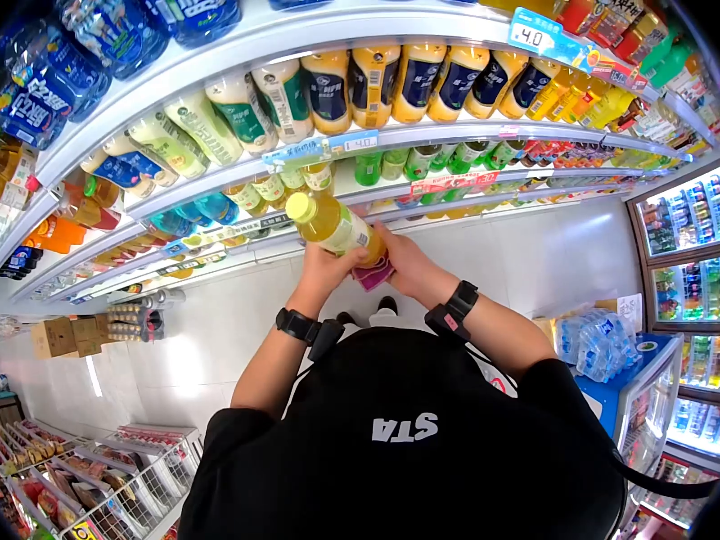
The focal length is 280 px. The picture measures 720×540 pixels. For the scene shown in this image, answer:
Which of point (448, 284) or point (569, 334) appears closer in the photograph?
point (448, 284)

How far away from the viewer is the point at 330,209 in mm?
309

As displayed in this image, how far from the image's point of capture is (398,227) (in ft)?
4.418

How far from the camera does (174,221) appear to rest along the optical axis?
1.855ft

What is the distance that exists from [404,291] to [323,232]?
172 millimetres

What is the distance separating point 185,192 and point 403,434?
0.546 meters

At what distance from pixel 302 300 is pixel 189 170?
29.0 centimetres

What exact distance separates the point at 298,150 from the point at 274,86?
149 millimetres

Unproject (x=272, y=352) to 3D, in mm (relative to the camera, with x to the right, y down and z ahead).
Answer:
(-126, 119, 373)

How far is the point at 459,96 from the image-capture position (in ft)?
1.149

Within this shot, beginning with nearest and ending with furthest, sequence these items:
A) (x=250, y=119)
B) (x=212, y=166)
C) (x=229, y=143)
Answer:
(x=250, y=119) → (x=229, y=143) → (x=212, y=166)

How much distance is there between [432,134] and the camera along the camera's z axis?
1.454 ft

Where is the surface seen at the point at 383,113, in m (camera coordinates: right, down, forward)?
(0.039, -0.249, 0.390)

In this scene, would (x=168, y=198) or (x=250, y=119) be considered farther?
(x=168, y=198)

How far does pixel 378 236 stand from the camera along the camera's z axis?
1.458 ft

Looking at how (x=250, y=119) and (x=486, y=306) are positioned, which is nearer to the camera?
(x=250, y=119)

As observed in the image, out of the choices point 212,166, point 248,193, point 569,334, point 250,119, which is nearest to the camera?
point 250,119

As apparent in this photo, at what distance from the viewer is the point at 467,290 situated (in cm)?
38.2

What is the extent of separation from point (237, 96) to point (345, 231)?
0.727ft

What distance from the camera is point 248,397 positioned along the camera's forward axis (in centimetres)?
34.9

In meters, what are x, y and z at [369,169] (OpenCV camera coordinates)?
(0.024, -0.228, 0.597)

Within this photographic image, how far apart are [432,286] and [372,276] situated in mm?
103

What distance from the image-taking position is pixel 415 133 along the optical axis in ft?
1.438
